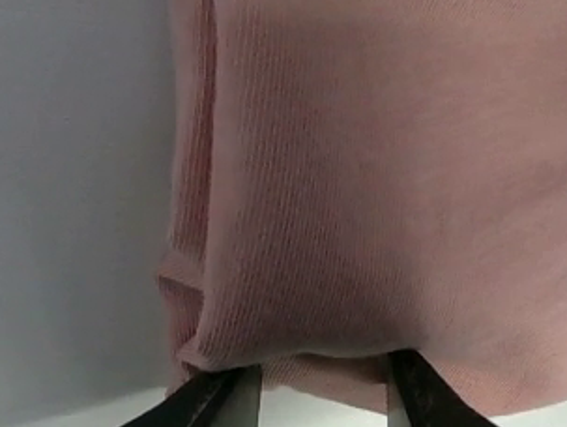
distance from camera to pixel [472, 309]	15cm
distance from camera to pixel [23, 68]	10cm
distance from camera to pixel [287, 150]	12cm
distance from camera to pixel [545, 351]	17cm
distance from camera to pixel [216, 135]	11cm
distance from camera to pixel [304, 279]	13cm
